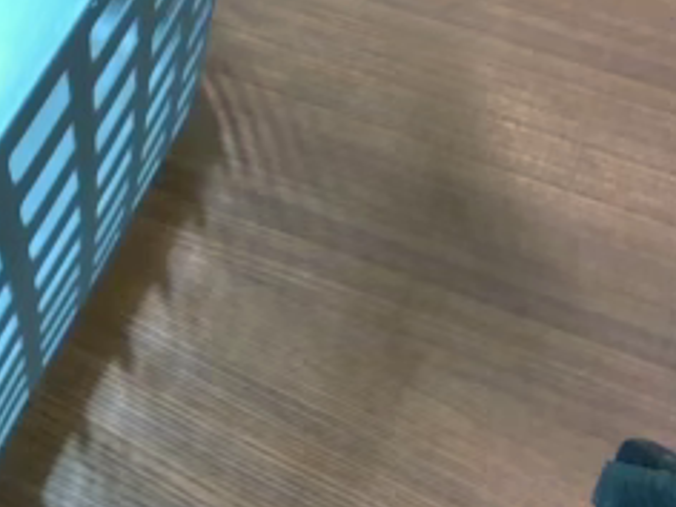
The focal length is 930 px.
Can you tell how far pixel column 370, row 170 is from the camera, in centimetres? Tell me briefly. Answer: Pixel column 370, row 170 is at a depth of 44.9 cm.
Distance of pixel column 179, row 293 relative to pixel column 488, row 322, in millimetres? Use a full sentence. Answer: Pixel column 488, row 322 and pixel column 179, row 293 sit about 133 mm from each other.
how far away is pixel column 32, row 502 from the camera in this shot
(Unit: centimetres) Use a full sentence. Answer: Pixel column 32, row 502 lies at roughly 36.3 cm from the camera.
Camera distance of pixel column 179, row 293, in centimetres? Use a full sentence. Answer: From the lens, pixel column 179, row 293 is about 40.9 cm away.
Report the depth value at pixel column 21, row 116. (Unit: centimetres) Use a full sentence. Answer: Seen from the camera, pixel column 21, row 116 lies at a depth of 14.2 cm.
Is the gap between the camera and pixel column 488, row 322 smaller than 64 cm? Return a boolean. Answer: True
